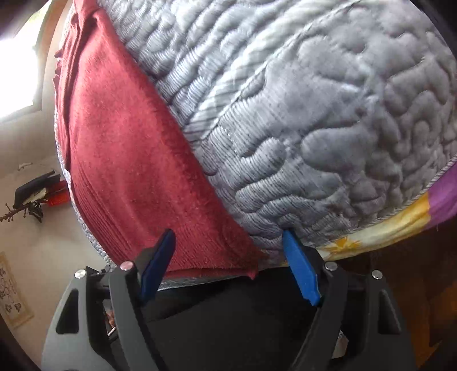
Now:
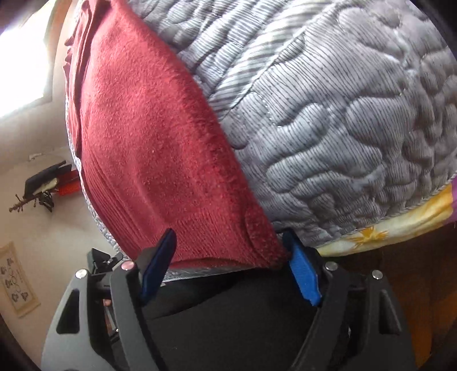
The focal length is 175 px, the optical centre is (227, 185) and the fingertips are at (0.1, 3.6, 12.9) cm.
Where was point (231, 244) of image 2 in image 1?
[213, 255]
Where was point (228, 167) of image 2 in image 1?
[203, 191]
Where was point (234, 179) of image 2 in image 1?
[208, 201]
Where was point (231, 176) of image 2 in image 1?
[206, 199]
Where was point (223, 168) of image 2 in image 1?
[199, 193]
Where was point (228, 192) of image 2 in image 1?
[205, 212]
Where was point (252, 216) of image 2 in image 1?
[229, 231]
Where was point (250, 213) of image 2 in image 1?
[226, 229]
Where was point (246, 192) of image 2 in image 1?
[218, 213]
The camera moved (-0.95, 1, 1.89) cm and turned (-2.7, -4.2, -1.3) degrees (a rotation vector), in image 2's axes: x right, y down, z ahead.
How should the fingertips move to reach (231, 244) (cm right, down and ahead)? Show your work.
Match in image 1: (213, 255)
Lens distortion: too large to triangulate
Estimated depth ≈ 12.4 cm
Right of the camera ≈ 0.3 cm
Down from the camera ≈ 4.4 cm
From the fingertips = (right, down, depth) − fingertips = (0.3, 4.4, 12.4) − (0.1, 3.6, 12.9) = (0.2, 0.8, -0.5) cm
Would closing now pinch that exact spot? yes
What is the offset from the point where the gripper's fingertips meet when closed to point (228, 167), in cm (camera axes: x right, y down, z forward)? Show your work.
Match in image 1: (203, 191)
Lens distortion: too large to triangulate
Estimated depth ≈ 10.9 cm
Right of the camera = (x − centre x) × depth / focal length = (228 − 227) × 10.9 / 175 = 0.1 cm
Down from the camera = (y − centre y) × depth / focal length = (167 − 185) × 10.9 / 175 = -1.1 cm
From the fingertips = (right, down, depth) − fingertips = (0.1, -1.1, 10.9) − (0.1, 3.6, 12.9) = (0.0, -4.7, -2.0) cm
Would closing now pinch that exact spot? no
